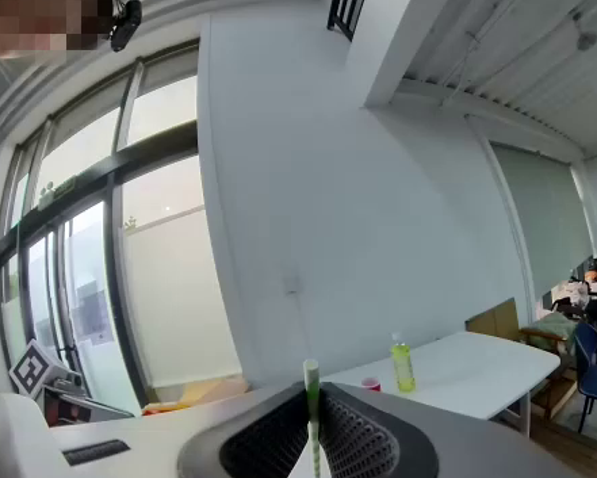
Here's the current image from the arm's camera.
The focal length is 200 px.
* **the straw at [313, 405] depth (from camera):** 84 millimetres
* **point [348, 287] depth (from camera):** 1050 millimetres
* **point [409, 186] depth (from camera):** 1236 millimetres
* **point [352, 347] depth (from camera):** 964 millimetres
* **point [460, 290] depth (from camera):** 1067 millimetres
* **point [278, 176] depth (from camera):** 1208 millimetres
